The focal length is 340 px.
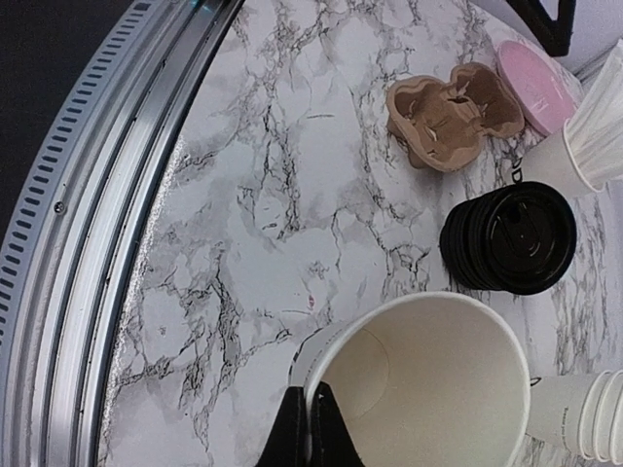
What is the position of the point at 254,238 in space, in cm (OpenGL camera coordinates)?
(-4.0, -0.6, -27.0)

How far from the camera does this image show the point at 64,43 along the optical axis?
0.271 m

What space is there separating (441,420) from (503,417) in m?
0.034

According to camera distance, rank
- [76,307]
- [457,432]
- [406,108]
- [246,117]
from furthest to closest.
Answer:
1. [406,108]
2. [246,117]
3. [76,307]
4. [457,432]

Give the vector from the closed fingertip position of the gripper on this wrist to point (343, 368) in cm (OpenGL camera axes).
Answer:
(2.1, -2.4, -8.2)

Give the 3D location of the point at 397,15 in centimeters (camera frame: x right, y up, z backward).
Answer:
(13.5, 31.1, -40.2)

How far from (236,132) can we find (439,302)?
243 mm

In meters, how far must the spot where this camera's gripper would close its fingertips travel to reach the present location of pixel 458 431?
0.076

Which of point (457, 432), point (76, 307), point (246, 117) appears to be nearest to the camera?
point (457, 432)

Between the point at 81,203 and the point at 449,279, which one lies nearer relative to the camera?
the point at 81,203

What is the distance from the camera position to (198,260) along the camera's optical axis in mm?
254

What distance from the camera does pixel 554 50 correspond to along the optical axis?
0.161 metres

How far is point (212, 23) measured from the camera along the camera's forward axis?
12.60 inches

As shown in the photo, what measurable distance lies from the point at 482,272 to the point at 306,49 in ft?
0.958

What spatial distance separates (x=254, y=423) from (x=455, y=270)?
0.220 metres

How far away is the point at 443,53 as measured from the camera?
401 millimetres

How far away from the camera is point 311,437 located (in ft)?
0.244

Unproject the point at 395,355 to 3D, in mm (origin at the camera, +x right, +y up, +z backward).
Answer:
(49, -66, -164)

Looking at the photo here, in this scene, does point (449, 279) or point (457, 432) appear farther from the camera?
point (449, 279)

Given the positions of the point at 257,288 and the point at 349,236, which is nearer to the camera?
the point at 257,288

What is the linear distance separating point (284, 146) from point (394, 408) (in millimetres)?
231

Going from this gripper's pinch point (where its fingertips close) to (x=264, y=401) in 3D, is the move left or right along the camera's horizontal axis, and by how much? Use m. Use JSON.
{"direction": "left", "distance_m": 0.032}

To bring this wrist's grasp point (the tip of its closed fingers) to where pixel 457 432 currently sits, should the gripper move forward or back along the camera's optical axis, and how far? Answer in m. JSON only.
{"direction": "forward", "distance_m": 0.022}

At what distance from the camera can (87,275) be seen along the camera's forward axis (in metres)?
0.230

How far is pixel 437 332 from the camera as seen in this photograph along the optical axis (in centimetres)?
12.4

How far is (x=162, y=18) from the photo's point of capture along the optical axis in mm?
307

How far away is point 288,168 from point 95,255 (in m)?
0.181
